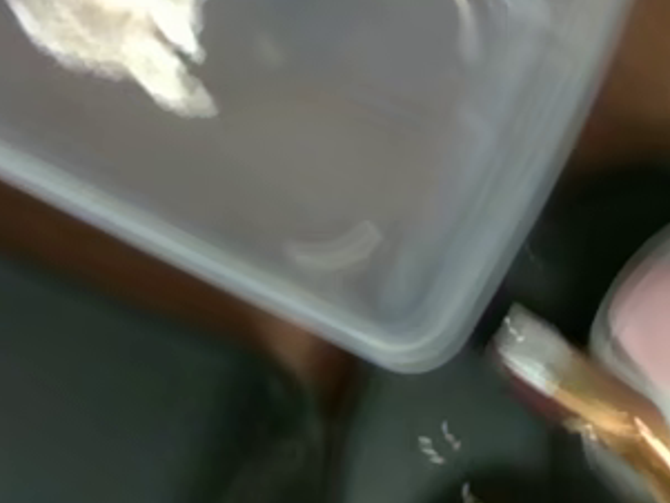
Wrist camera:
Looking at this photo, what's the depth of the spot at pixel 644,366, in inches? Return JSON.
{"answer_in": 12.3}
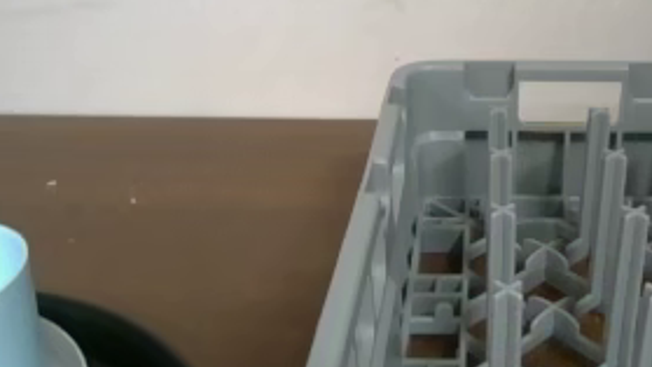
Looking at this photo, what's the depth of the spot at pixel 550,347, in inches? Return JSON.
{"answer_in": 13.8}
